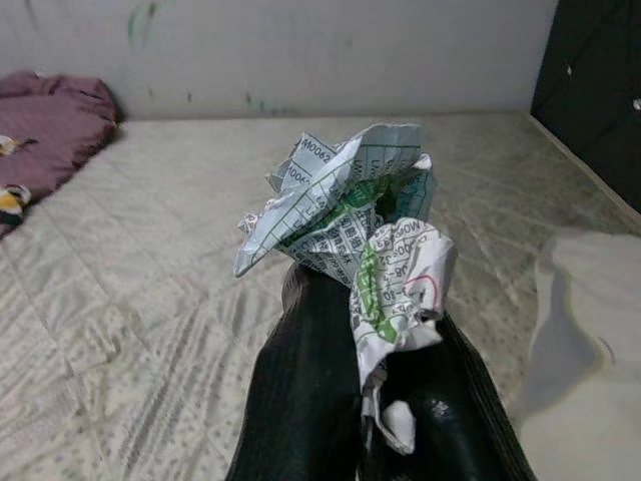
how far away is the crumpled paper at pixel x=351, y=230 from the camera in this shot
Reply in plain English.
The distance between the lens and the crumpled paper at pixel x=351, y=230 is 8.0 cm.
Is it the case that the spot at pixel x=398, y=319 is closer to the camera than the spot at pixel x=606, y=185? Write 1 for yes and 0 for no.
1
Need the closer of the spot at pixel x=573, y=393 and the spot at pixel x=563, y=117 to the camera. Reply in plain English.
Comparing how far the spot at pixel x=573, y=393 and the spot at pixel x=563, y=117 are from the camera, the nearer is the spot at pixel x=573, y=393.
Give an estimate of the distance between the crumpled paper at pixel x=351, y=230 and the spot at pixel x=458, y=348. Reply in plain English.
The segment joining the crumpled paper at pixel x=351, y=230 and the spot at pixel x=458, y=348 has a length of 2.9 cm.
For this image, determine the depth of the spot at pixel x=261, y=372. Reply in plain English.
The range from the camera to the spot at pixel x=261, y=372 is 6.4 cm.
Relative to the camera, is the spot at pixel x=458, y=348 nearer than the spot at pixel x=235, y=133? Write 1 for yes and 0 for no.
1
